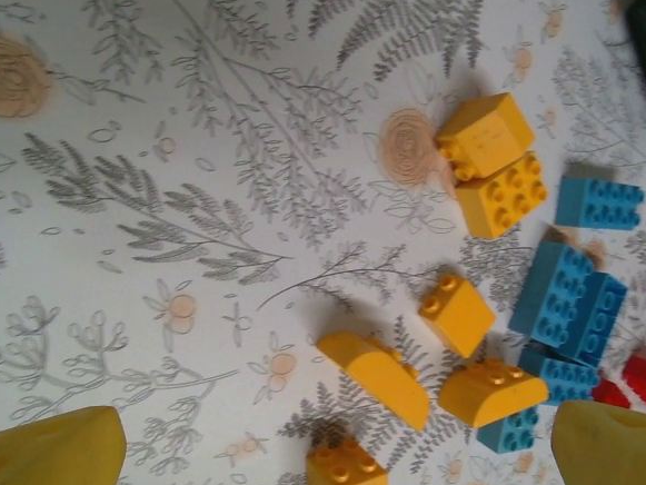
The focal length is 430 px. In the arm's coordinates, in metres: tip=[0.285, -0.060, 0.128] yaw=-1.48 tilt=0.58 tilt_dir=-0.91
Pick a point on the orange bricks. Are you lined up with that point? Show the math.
Orange bricks: pixel (373, 377)
Where the gripper would land: (210, 309)
Offset right in the picture ≈ 0.066 m
Offset up in the picture ≈ -0.034 m
Picture right, in the arm's axes = (cos(yaw), sin(yaw)) = (cos(-1.48), sin(-1.48)) = (0.091, -0.996)
Picture up, in the arm's axes = (-sin(yaw), cos(yaw)) = (0.996, 0.091)
Move = offset right × picture right + offset up × picture up = 0.066 × (0.091, -0.996) + (-0.034) × (0.996, 0.091) = (-0.028, -0.069) m
Target = tip + move = (0.285, -0.060) + (-0.028, -0.069) = (0.257, -0.129) m
Length of the move = √((-0.028)² + (-0.069)²) = 0.074 m
Lined up (within 0.02 m)? 0.074 ≥ 0.02, so no
